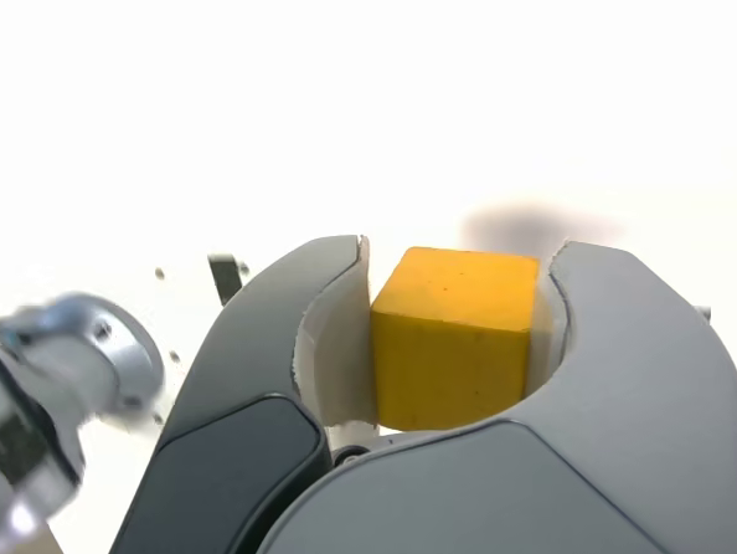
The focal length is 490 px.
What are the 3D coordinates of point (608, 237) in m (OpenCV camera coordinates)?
(0.124, -0.020, 0.249)

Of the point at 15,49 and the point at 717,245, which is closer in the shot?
the point at 717,245

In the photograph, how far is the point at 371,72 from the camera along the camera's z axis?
9.60 inches

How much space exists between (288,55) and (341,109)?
3.9 centimetres

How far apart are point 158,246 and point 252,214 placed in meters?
0.076

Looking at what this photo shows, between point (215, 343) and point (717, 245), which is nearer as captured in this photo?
point (215, 343)

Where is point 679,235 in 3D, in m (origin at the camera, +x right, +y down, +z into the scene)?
(0.156, -0.021, 0.241)

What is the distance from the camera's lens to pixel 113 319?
343 millimetres

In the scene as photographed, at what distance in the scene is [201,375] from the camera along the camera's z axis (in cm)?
8.0

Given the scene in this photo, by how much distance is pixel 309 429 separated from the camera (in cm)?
6.9

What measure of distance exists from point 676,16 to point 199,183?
0.836 ft

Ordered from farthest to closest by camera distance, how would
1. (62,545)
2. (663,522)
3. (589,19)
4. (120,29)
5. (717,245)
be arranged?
(62,545), (120,29), (717,245), (589,19), (663,522)

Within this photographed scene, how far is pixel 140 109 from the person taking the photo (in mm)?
282

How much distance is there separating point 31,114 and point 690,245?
15.20 inches

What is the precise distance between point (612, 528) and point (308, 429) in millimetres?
40

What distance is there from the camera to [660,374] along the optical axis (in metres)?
0.066

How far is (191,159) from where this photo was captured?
11.35 inches

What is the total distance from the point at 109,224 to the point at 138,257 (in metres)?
0.028

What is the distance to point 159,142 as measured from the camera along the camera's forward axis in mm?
288

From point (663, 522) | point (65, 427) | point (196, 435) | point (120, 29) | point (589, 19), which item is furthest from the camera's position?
point (65, 427)

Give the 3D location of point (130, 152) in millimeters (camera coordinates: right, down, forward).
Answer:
(-145, -76, 296)

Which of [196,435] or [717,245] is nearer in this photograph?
[196,435]

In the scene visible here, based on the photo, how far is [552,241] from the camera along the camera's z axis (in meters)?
0.257
